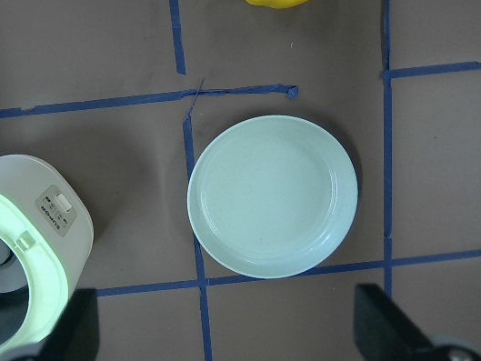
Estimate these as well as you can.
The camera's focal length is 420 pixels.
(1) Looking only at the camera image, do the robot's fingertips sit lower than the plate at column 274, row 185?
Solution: yes
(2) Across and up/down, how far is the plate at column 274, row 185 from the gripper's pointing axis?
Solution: right by 8.5 centimeters / down by 3.2 centimeters
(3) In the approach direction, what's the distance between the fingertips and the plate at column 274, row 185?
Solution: 34.6 centimeters
